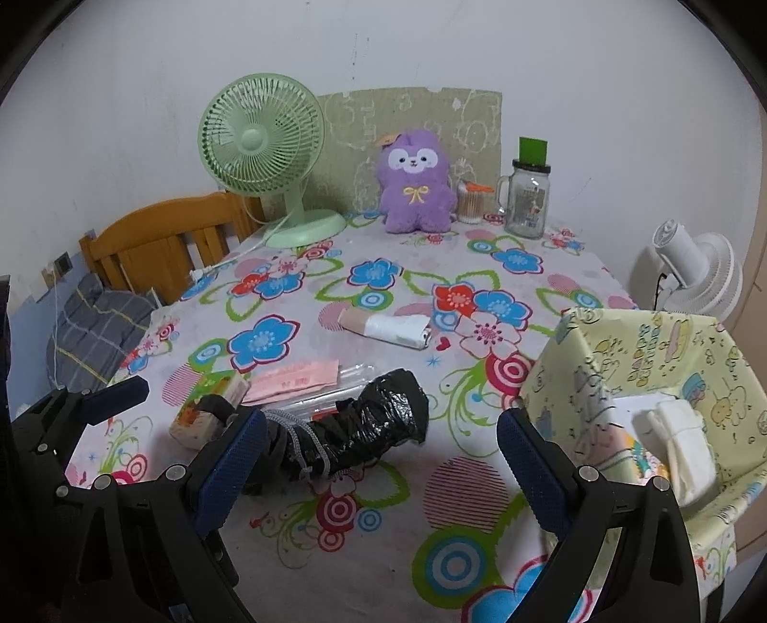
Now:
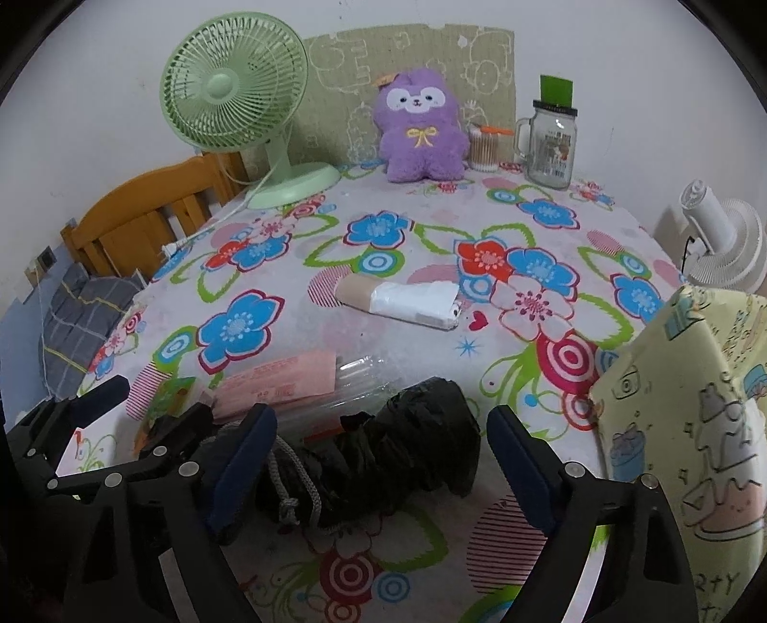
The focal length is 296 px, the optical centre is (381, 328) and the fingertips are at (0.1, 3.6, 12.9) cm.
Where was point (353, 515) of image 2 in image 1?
[344, 467]
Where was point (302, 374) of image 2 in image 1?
[314, 372]
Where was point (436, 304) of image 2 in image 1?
[412, 330]
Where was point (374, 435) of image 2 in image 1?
[359, 408]
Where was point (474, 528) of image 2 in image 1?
[429, 479]
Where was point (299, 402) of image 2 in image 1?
[312, 389]
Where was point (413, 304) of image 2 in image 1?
[395, 330]
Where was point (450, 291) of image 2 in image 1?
[423, 321]
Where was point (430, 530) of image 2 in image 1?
[398, 479]
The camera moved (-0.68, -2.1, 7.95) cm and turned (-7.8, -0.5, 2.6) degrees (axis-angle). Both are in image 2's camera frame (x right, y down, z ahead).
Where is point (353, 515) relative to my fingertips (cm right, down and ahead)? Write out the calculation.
In image 1: (344, 467)
Lens distortion: too large to triangulate
Depth ≈ 11.4 cm
Right of the camera ≈ -1.3 cm
Down from the camera ≈ 8.5 cm
From the fingertips = (right, down, depth) - fingertips = (-1.3, 8.5, 11.4) - (0.1, 3.6, 12.9) = (-1.4, 4.9, -1.5) cm
Between the fingers? no
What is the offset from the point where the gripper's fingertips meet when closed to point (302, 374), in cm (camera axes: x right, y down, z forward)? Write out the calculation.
In image 1: (314, 372)
Lens distortion: small
Without the rotation = (314, 372) rotated by (7.8, 0.5, -2.6) degrees = (319, 334)
Disparity in y = 334 - 374 = -40 px
Pixels from centre = 334 - 328 = 6 px
Depth = (focal length × move down - pixels from centre × move ahead) / disparity = (296 × (-2.1) - 6 × 7.95) / (-40) = (-621.6 - 47.7) / (-40) = -669.3 / (-40) = 16.7 cm
Right of the camera = (x - centre x) × depth / focal length = (302 - 381) × 16.7 / 296 = -4.5 cm
Down from the camera = (y - centre y) × depth / focal length = (374 - 328) × 16.7 / 296 = 2.6 cm
From the fingertips = (right, down, depth) - fingertips = (-4.5, 2.6, 16.7) - (0.1, 3.6, 12.9) = (-4.6, -1.0, 3.8) cm
Between the fingers? no
